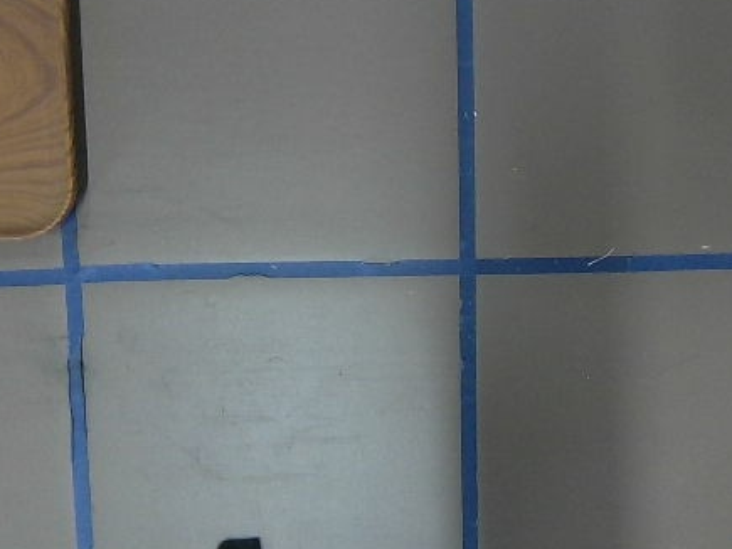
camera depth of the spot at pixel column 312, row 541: 49.5 centimeters.
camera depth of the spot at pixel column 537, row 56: 45.9 centimeters.
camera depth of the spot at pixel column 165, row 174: 48.5 centimeters.
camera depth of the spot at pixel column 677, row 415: 46.8 centimeters.
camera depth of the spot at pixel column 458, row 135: 46.7 centimeters.
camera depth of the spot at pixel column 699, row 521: 47.2 centimeters.
